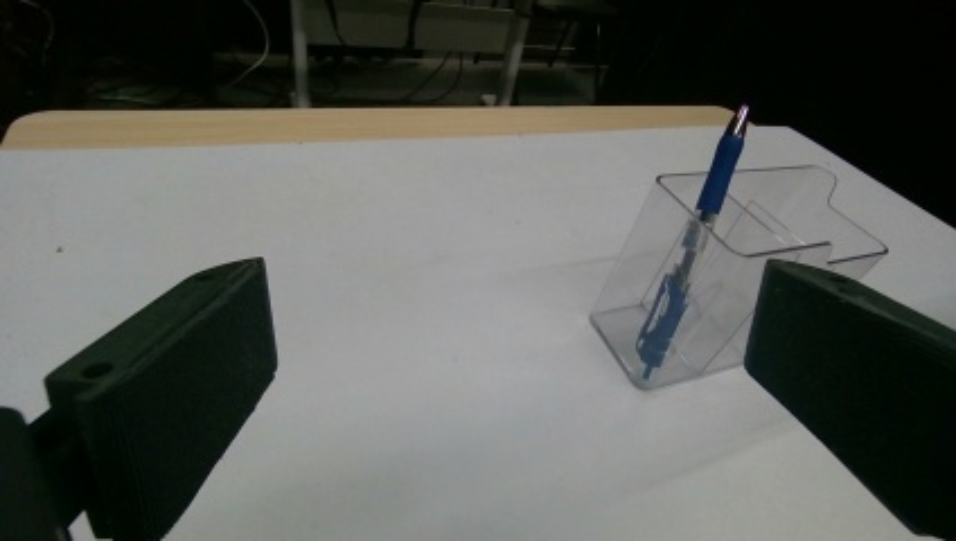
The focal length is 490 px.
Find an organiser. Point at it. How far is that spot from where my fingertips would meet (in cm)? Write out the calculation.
Where the fingertips would meet: at (521, 279), depth ~ 11.2 cm
Organiser: at (668, 316), depth ~ 24.0 cm
Ahead = object depth - fingertip depth = 24.0 - 11.2 = 12.8 cm
Right of the fingertips ~ 8.3 cm
Down from the fingertips ~ 2.0 cm
Distance = sqrt(ahead**2 + right**2 + down**2) = sqrt(12.8**2 + 8.3**2 + 2.0**2) = 15.4 cm
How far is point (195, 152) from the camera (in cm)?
35.1
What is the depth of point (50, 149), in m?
0.324
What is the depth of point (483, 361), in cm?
26.4
